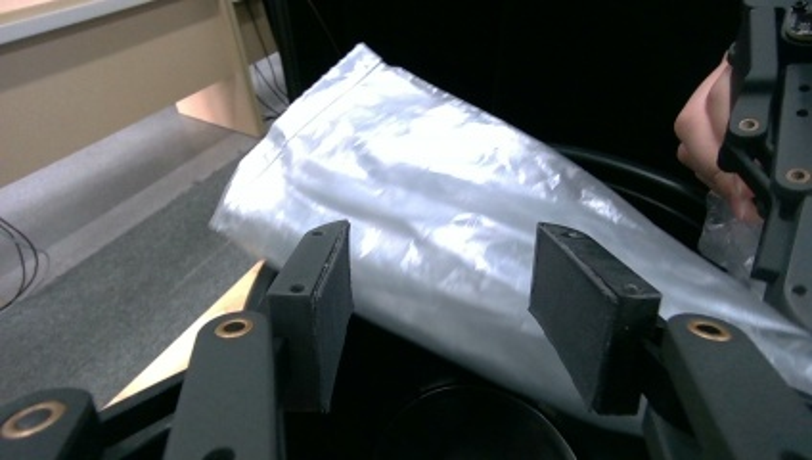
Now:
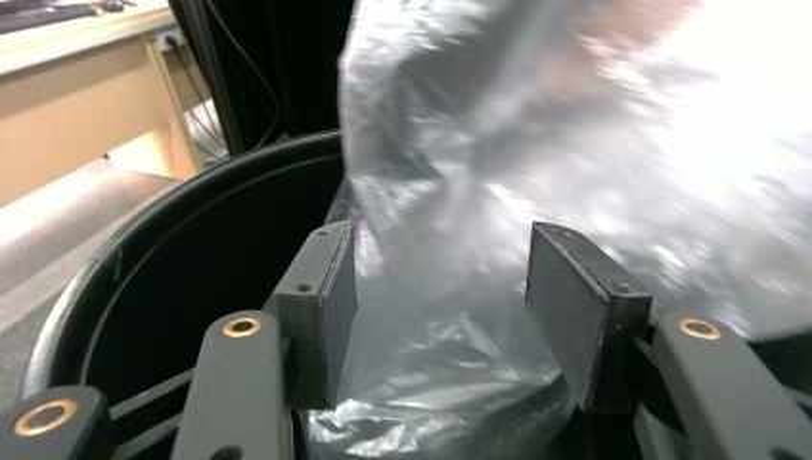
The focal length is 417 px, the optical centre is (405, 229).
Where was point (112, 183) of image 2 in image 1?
[177, 130]
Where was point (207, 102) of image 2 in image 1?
[272, 56]
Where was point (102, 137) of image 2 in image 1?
[169, 87]
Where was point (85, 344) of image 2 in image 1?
hidden
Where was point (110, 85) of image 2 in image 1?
[182, 34]
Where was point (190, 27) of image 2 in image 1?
out of view
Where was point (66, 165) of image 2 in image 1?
[139, 112]
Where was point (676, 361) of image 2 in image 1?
on the gripper
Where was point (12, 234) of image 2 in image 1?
[88, 172]
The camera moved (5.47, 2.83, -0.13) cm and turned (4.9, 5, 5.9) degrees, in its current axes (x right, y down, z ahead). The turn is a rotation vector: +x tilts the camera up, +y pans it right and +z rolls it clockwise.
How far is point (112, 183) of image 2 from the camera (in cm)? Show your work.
Same point in image 1: (177, 130)
Lens distortion: small
Corrected for the turn = (177, 130) rotated by (-4.9, -5, -5.9) degrees = (123, 189)
Parallax in x = 123 - 112 = 11 px
Pixels from centre = 123 - 405 = -282 px
Depth = (focal length * move right - pixels from centre * move ahead) / parallax = (417 * 5.47 - (-282) * (-0.13)) / 11 = (2280.99 - 36.66) / 11 = 2244.33 / 11 = 204.0 cm
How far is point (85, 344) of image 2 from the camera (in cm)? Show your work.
Same point in image 1: hidden, so can't triangulate
Depth ≈ 15.5 cm
